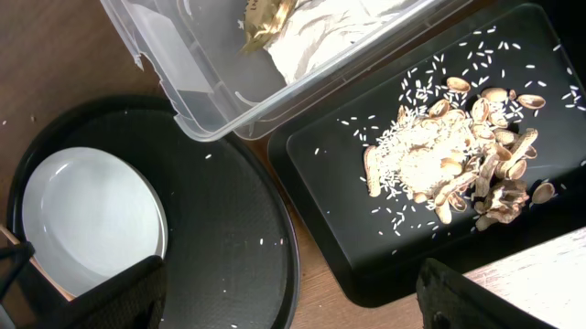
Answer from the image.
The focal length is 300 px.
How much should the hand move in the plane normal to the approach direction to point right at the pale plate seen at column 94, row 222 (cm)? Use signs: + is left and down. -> (23.7, 14.1)
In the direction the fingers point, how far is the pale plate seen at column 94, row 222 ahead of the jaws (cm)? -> 22.0
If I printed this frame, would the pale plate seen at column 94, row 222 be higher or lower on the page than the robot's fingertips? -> higher
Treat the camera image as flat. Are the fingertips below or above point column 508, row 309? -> above
